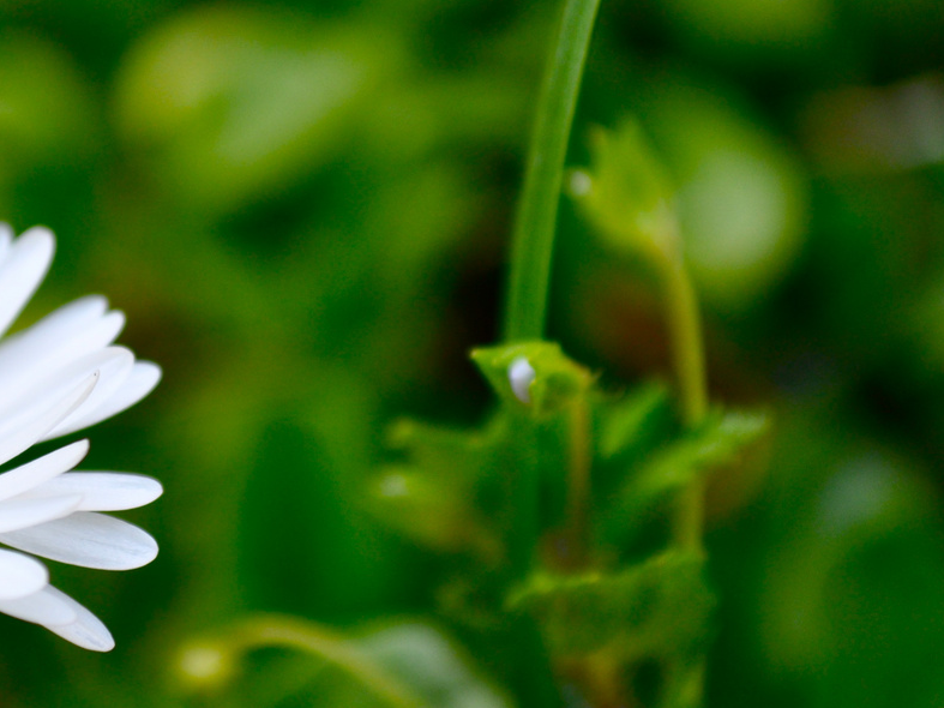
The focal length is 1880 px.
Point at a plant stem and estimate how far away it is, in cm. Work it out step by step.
Position in the image: (685, 381)
Edge pixels: (678, 235), (693, 549)
Apparent size = √((693 - 678)² + (549 - 235)²) = 314 px
Real size ≈ 1.1 cm
Depth = focal length × real size / apparent size = 1880 × 1.1 / 314 = 6.6 cm
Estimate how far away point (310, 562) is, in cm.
8.4
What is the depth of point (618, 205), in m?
0.065
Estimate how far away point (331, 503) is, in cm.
8.4
